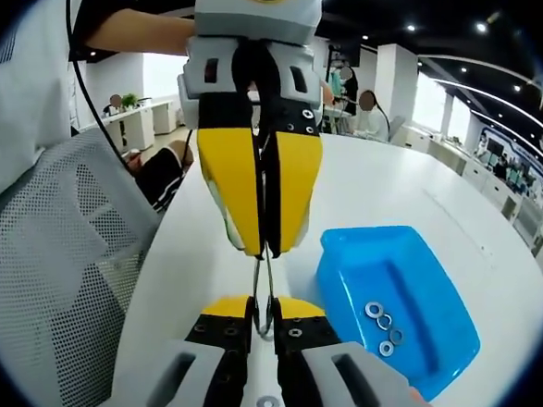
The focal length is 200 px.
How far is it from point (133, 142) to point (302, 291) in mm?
3640

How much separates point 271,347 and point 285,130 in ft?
0.495

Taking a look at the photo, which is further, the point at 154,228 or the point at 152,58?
the point at 152,58

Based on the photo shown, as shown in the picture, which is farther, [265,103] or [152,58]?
[152,58]

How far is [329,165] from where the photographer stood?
453 millimetres

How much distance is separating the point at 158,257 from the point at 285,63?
8.53 inches

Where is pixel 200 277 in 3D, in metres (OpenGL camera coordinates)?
(-0.070, -0.073, -0.174)

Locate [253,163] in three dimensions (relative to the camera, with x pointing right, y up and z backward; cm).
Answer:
(-0.6, 1.5, -7.0)

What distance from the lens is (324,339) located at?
0.202 feet

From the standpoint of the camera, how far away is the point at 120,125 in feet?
8.125

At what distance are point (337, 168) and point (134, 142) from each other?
3.485 m

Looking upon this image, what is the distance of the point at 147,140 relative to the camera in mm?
2784

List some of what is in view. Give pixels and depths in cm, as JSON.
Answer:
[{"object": "table", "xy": [366, 186], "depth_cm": 37.5}]

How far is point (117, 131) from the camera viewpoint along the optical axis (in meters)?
2.517

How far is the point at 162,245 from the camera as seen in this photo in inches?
7.98

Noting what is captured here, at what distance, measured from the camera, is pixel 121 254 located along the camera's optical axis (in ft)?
0.599

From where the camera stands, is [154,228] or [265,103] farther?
[154,228]

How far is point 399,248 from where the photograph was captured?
0.189 m
